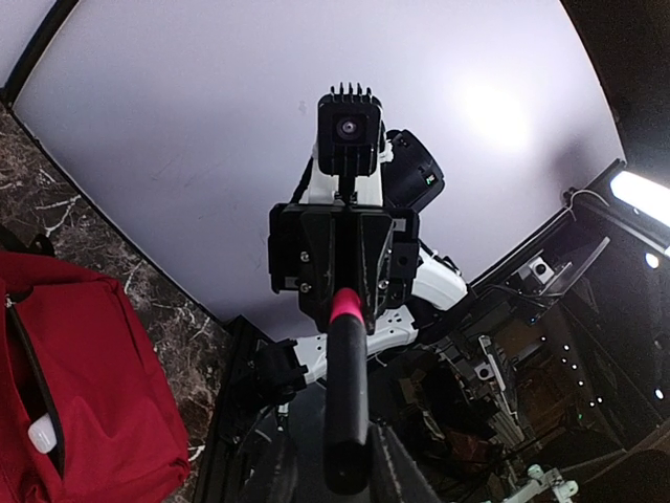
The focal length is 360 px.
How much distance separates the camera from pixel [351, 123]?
191 millimeters
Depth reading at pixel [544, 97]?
576 millimeters
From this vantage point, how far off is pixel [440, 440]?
2810 millimeters
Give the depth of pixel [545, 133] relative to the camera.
606 millimeters
